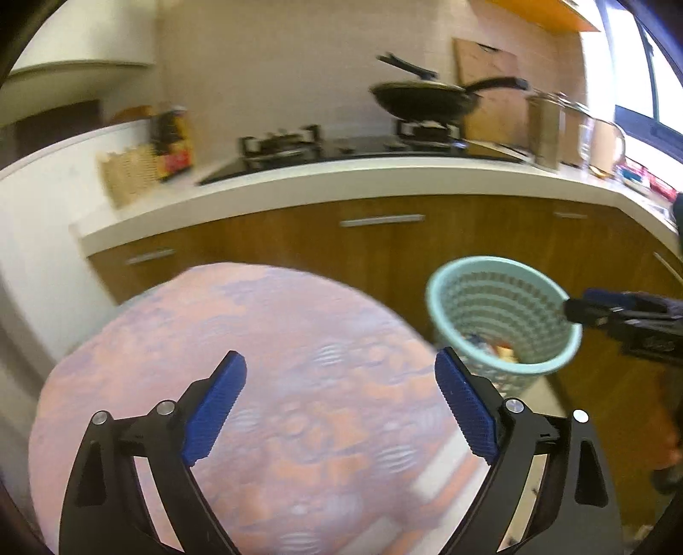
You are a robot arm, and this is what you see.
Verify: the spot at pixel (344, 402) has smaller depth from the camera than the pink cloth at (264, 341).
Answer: yes
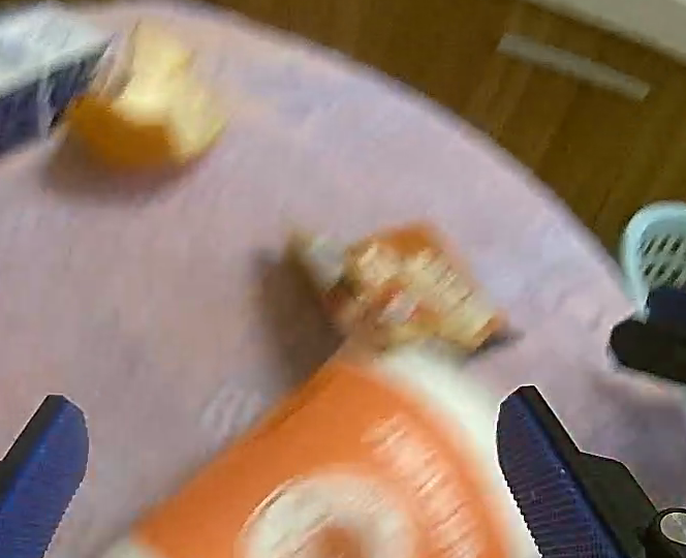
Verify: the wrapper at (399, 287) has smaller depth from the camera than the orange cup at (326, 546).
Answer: no
